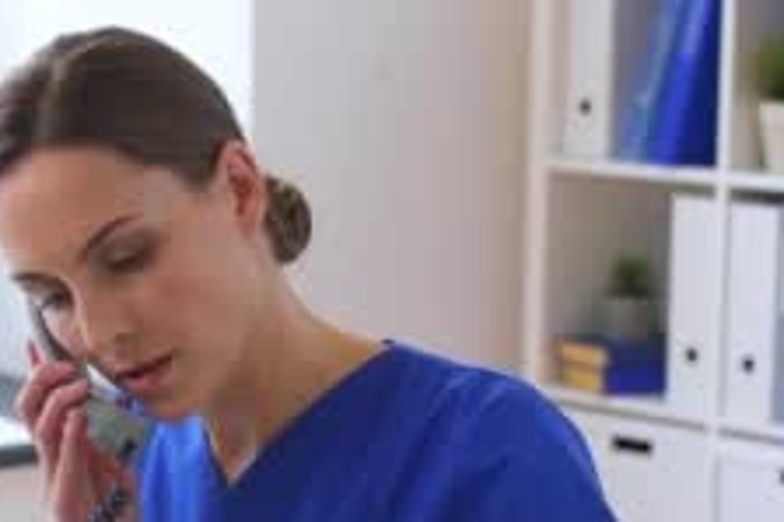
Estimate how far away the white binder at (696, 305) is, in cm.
416.0
